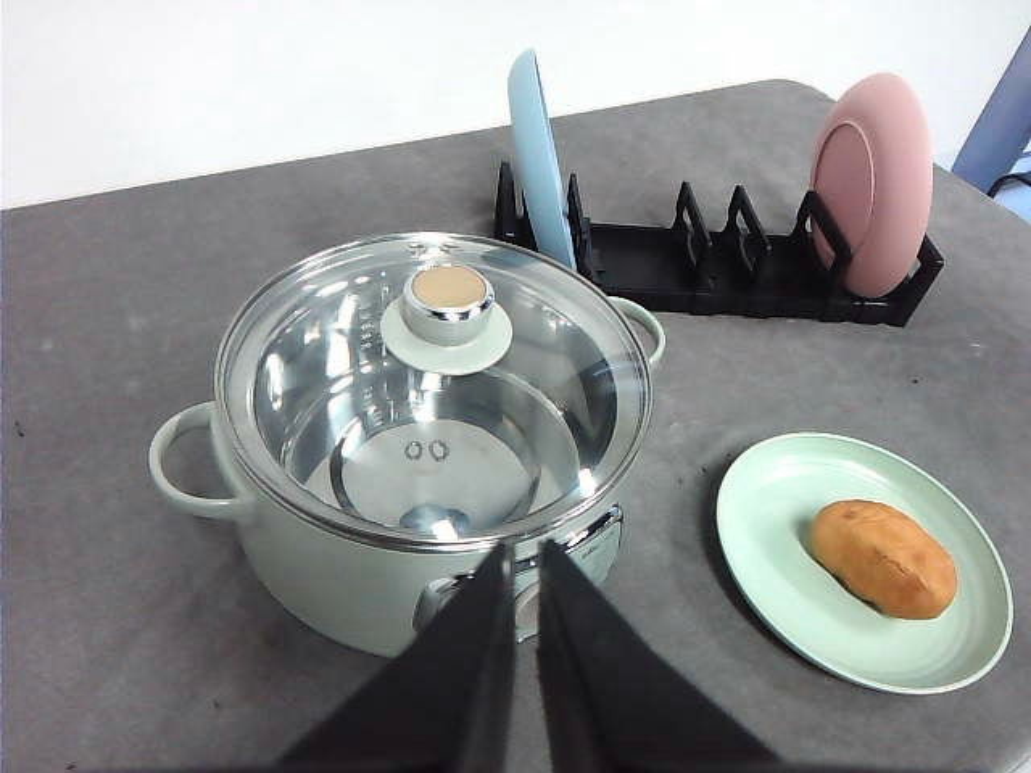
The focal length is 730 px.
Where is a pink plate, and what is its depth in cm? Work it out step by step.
Pixel: (870, 177)
Opposite edges: (871, 76), (871, 297)
Size in the image = 297 - 76 = 221 px
True size ≈ 19.3 cm
Distance from the camera = focal length * true size / size in the image = 730 * 19.3 / 221 = 63.8 cm
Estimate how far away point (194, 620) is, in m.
0.44
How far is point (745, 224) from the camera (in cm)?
77.1
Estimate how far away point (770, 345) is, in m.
0.69
